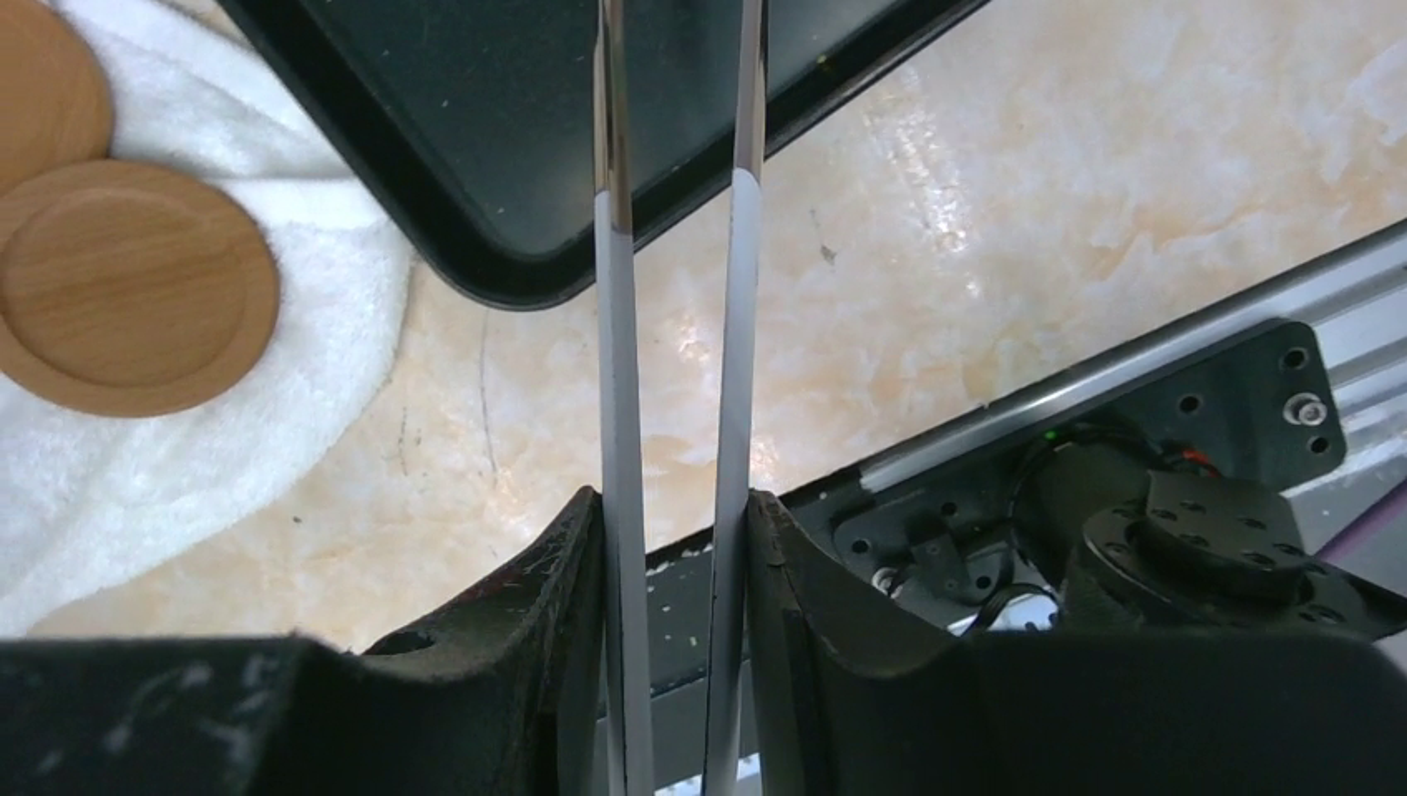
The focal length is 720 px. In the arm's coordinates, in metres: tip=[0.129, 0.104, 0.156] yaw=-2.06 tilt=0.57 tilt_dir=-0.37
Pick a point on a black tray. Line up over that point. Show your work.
Black tray: pixel (442, 83)
Spot straight below the gripper: (720, 343)
Gap right in the picture: about -0.102 m
Gap up in the picture: about 0.095 m
Picture right, in the arm's axes = (cos(yaw), sin(yaw)) = (cos(-2.06), sin(-2.06)) = (-0.470, -0.883)
Picture up, in the arm's axes = (-sin(yaw), cos(yaw)) = (0.883, -0.470)
Move = gap right * picture right + gap up * picture up = -0.102 * (-0.470, -0.883) + 0.095 * (0.883, -0.470) = (0.132, 0.045) m
Target = tip + move = (0.129, 0.104) + (0.132, 0.045) = (0.261, 0.149) m
Distance to move = sqrt(0.132^2 + 0.045^2) = 0.139 m
Lined up already (within 0.02 m)? 0.139 >= 0.02, so no
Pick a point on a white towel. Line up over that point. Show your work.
White towel: pixel (125, 488)
Spot straight below the gripper: (720, 343)
Gap right in the picture: about -0.230 m
Gap up in the picture: about -0.053 m
Picture right, in the arm's axes = (cos(yaw), sin(yaw)) = (cos(-2.06), sin(-2.06)) = (-0.470, -0.883)
Picture up, in the arm's axes = (-sin(yaw), cos(yaw)) = (0.883, -0.470)
Move = gap right * picture right + gap up * picture up = -0.230 * (-0.470, -0.883) + (-0.053) * (0.883, -0.470) = (0.061, 0.228) m
Target = tip + move = (0.129, 0.104) + (0.061, 0.228) = (0.190, 0.332) m
Distance to move = sqrt(0.061^2 + 0.228^2) = 0.236 m
Lined up already (within 0.02 m)? 0.236 >= 0.02, so no
